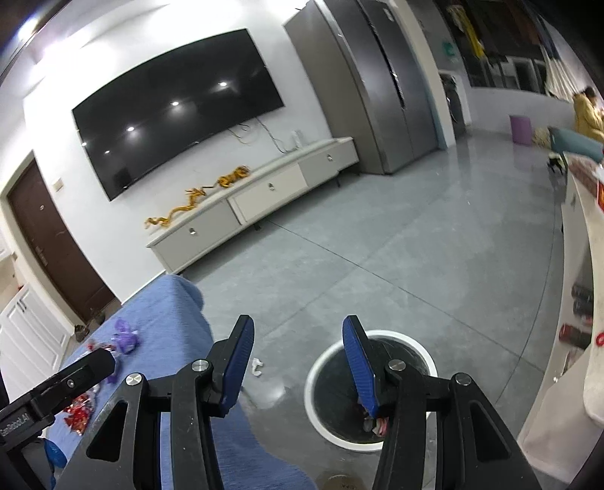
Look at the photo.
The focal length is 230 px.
camera range to the point at (x=299, y=101): 1.73 meters
range to the point at (x=321, y=147): 1.72 meters
the point at (x=161, y=227) distance from viewpoint: 1.46 meters
the point at (x=223, y=202) camera distance: 1.48 meters
the point at (x=107, y=233) distance to camera: 1.33 meters
camera depth of the point at (x=135, y=186): 1.34 meters
est. distance the point at (x=135, y=186) to the point at (x=223, y=202): 0.72 meters
